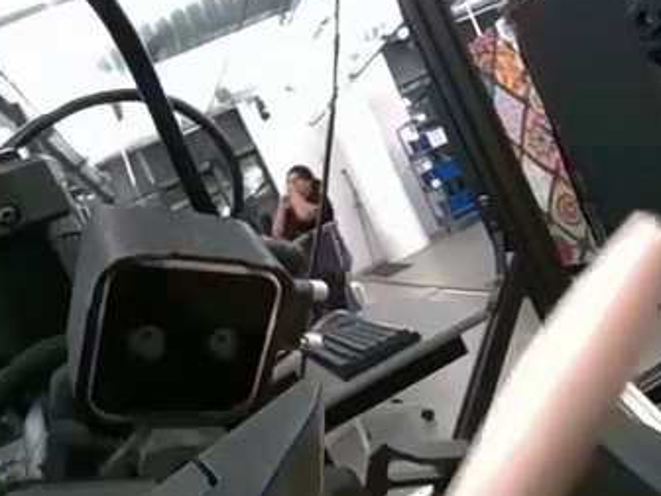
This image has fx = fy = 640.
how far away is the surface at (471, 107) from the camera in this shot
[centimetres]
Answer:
Estimated at 59.3 cm.
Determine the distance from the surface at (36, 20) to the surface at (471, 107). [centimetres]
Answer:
Close to 439.2 cm.
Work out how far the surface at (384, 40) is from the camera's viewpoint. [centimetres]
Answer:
Depth: 564.4 cm.
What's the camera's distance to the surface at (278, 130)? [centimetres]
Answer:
The camera is 526.2 cm from the surface at (278, 130).
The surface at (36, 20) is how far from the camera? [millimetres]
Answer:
I'd estimate 4260 mm.
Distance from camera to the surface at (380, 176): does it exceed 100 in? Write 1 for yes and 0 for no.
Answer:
1
